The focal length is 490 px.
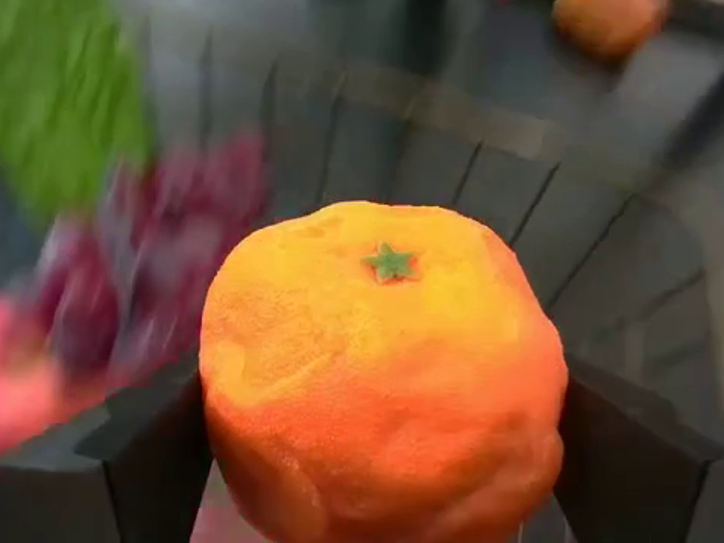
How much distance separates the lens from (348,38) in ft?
1.41

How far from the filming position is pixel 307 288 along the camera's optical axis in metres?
0.08

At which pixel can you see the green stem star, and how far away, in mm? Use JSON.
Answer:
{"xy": [392, 263], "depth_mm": 85}

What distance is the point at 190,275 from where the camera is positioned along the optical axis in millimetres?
190

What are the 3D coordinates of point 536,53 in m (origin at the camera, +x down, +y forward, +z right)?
(-0.198, 0.459, 0.158)

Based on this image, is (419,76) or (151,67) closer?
(151,67)

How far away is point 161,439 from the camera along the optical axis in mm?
69

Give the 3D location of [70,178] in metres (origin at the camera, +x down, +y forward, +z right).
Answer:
(-0.034, 0.172, -0.107)

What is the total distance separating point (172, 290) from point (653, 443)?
0.16 meters

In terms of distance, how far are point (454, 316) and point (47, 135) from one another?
16.0 centimetres

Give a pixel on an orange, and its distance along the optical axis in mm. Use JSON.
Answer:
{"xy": [384, 370], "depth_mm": 72}

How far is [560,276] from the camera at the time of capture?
309 mm

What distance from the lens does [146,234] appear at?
0.19 m

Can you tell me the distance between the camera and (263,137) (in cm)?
34.2

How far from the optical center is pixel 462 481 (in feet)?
0.23

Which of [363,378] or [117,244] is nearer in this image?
[363,378]

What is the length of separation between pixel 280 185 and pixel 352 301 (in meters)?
0.25

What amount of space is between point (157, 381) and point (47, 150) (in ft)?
0.43

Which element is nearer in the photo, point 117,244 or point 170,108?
point 117,244
